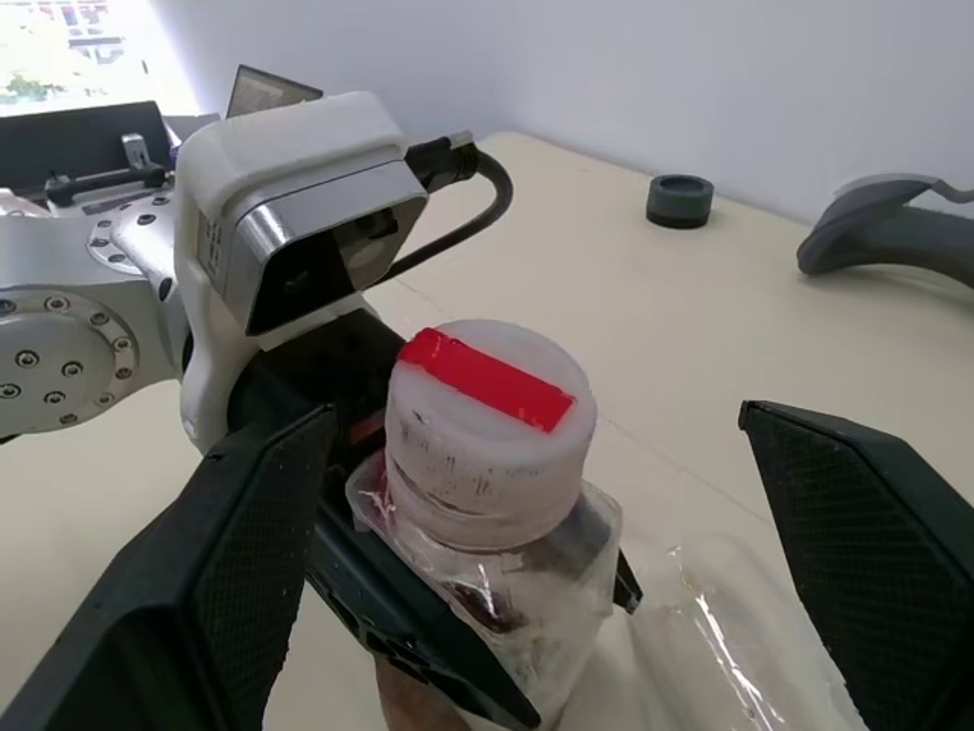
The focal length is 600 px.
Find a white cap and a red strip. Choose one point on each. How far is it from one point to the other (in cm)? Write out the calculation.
White cap: at (481, 478), depth ~ 10.3 cm
Red strip: at (481, 376), depth ~ 11.0 cm
Difference across the image ~ 1.7 cm
Depth difference = 11.0 - 10.3 = 0.7 cm
Straight-line distance = sqrt(difference across the image**2 + depth difference**2) = sqrt(1.7**2 + 0.7**2) = 1.8 cm
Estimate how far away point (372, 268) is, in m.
0.145
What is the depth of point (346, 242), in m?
0.122
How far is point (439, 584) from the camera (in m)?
0.117
